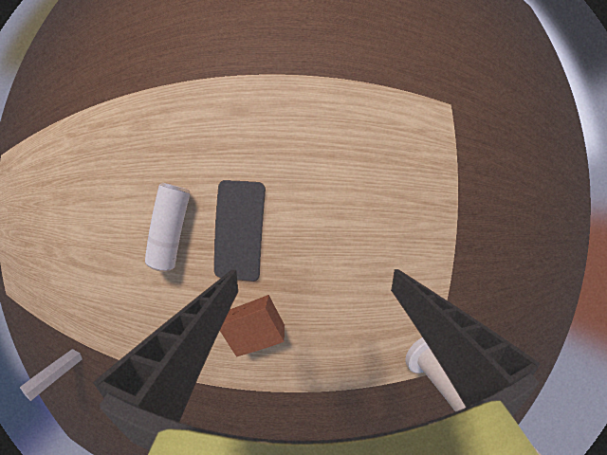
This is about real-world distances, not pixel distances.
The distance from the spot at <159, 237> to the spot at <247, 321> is 18 cm.
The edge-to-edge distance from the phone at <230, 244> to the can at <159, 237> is 4 cm.
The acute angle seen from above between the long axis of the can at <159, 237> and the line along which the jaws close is 74 deg.
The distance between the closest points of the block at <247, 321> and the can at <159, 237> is 11 cm.
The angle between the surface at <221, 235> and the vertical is 90 deg.
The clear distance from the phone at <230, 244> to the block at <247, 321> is 3 cm.
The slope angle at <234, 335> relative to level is 0 deg.
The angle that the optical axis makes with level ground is 85 deg.
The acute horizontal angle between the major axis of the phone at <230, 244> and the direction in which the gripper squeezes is 86 deg.
